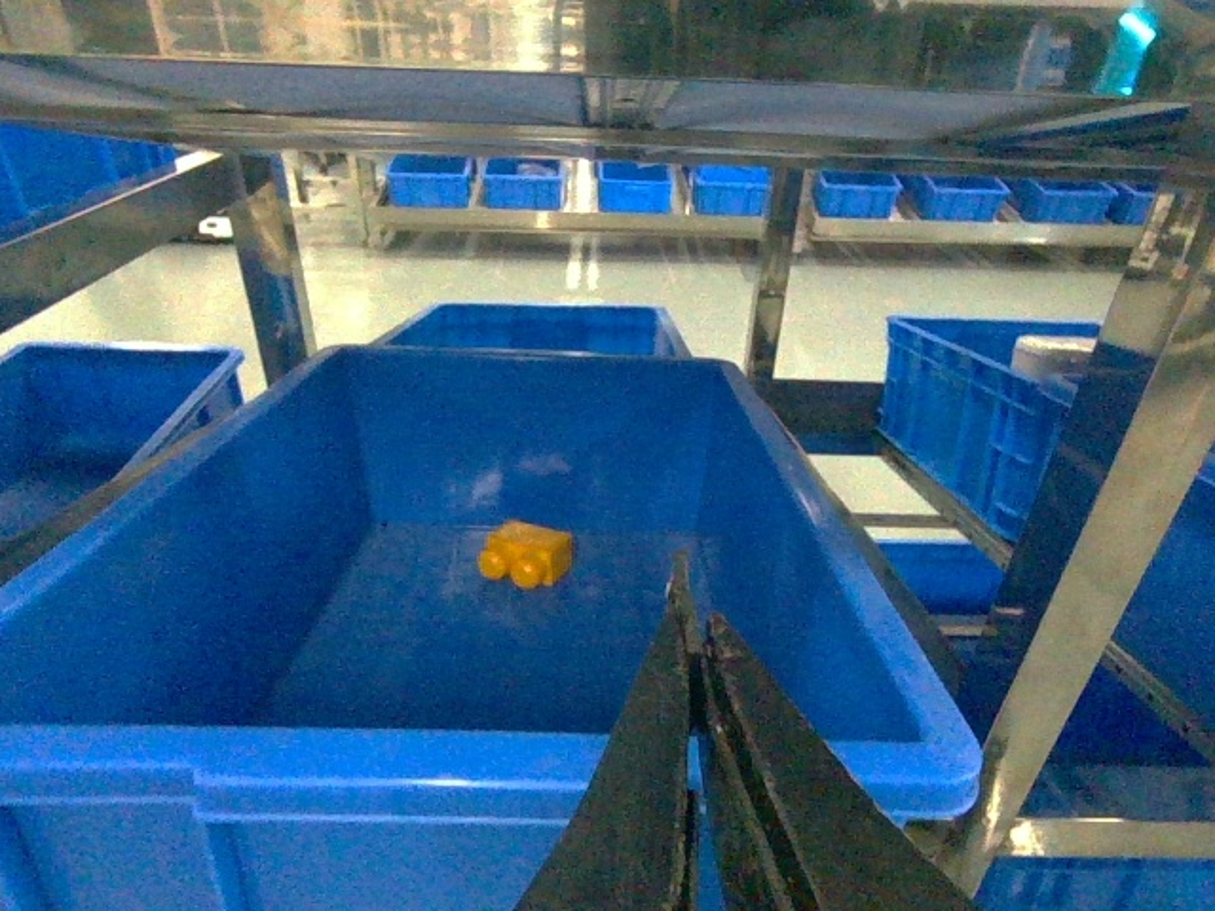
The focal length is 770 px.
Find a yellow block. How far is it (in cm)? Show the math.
Location: (524, 555)
Endpoints: (485, 545), (569, 567)
Span in the image = √((569 - 485)² + (567 - 545)²) = 87 px
Actual span ≈ 7.3 cm
Depth = focal length × actual span / span in the image = 770 × 7.3 / 87 = 64.6 cm
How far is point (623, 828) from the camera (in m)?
0.066
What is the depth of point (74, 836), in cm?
23.7
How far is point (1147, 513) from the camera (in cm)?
32.1
